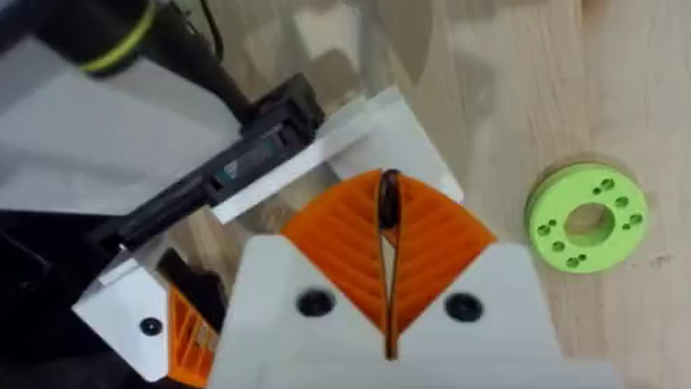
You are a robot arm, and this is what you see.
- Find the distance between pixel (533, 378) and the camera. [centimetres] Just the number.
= 10.7
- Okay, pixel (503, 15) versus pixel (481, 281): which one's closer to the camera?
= pixel (481, 281)
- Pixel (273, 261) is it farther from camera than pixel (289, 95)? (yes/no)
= no
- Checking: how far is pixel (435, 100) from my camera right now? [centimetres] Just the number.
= 37.0
